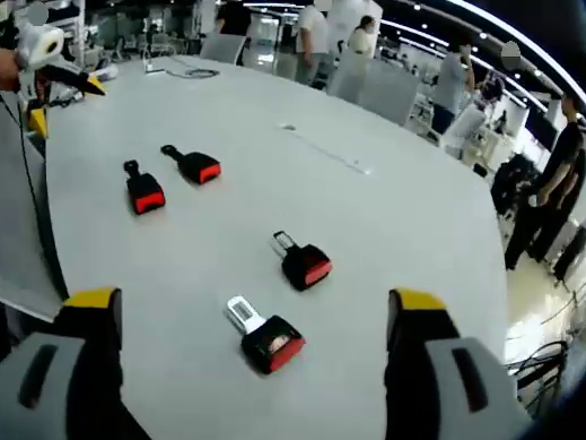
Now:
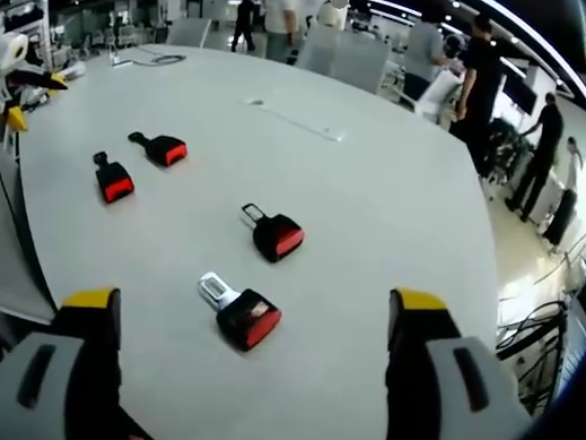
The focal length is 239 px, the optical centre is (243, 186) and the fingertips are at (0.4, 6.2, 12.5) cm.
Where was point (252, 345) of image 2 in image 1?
[274, 369]
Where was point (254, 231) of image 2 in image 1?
[284, 259]
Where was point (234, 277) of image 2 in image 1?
[261, 303]
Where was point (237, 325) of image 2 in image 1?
[262, 350]
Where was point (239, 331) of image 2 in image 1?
[264, 356]
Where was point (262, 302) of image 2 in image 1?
[288, 329]
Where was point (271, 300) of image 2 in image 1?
[297, 328]
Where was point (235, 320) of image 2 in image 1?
[260, 345]
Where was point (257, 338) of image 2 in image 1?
[280, 364]
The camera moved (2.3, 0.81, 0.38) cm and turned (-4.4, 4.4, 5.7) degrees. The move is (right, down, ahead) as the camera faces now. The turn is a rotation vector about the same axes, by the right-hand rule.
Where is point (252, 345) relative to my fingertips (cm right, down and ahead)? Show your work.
Match in image 1: (274, 369)
Lens distortion: too large to triangulate
Estimated depth: about 18.4 cm
Right of the camera: about 0.8 cm
Down from the camera: about 14.6 cm
Offset = (right, down, depth) - fingertips = (0.8, 14.6, 18.4) - (0.4, 6.2, 12.5) = (0.4, 8.4, 5.9) cm
Between the fingers? no
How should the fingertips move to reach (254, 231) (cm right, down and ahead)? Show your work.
Match in image 1: (284, 259)
Lens distortion: too large to triangulate
Estimated depth: about 28.5 cm
Right of the camera = (x - centre x) * depth / focal length = (254 - 243) * 28.5 / 239 = 1.3 cm
Down from the camera = (y - centre y) * depth / focal length = (231 - 186) * 28.5 / 239 = 5.4 cm
Offset = (right, down, depth) - fingertips = (1.3, 5.4, 28.5) - (0.4, 6.2, 12.5) = (0.9, -0.8, 16.0) cm
Between the fingers? no
